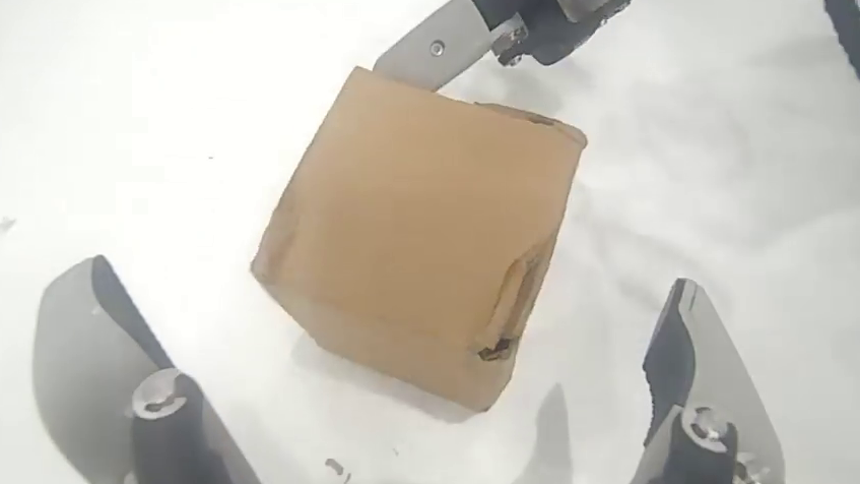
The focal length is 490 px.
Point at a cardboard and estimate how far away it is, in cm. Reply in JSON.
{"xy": [409, 239], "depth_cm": 14.0}
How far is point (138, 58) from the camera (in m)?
0.288
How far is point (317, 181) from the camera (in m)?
0.147
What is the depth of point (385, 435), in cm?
19.5
